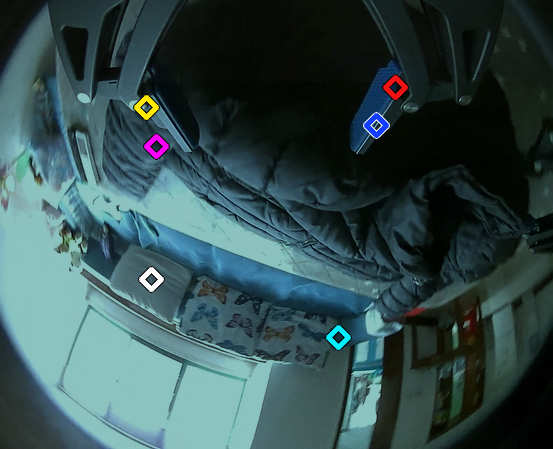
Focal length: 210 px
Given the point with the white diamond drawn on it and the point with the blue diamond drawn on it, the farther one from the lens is the point with the white diamond drawn on it.
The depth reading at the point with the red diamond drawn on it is six centimetres.
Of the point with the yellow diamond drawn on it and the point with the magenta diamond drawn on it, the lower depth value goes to the point with the yellow diamond drawn on it.
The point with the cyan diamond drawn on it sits one hundred forty-eight centimetres from the camera.
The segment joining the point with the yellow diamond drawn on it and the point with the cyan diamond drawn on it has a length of one hundred eighty-six centimetres.
